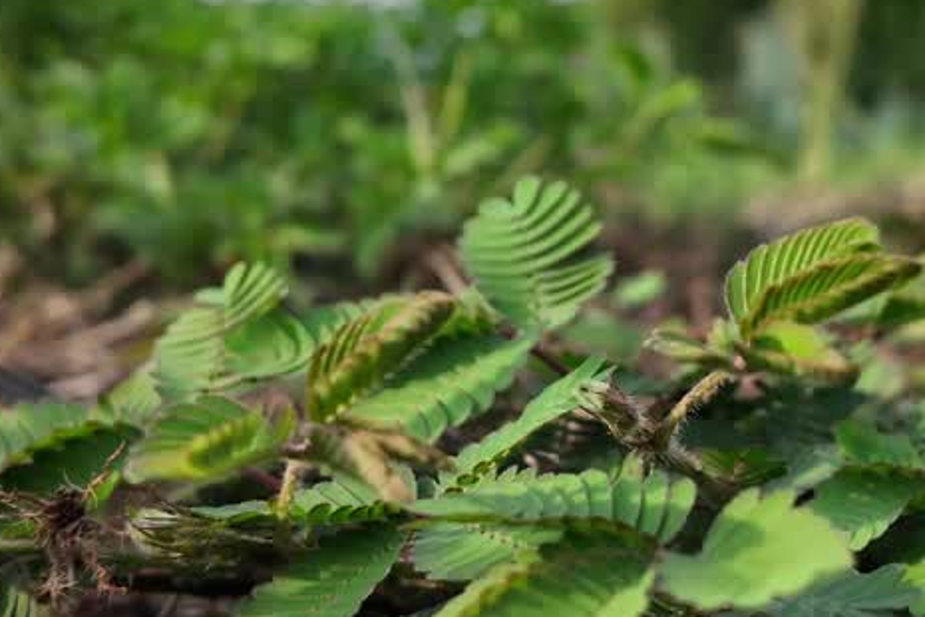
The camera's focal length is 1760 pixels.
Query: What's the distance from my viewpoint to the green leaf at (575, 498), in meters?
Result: 0.221 meters.
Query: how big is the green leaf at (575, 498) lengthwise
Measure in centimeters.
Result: 3.5 centimeters.
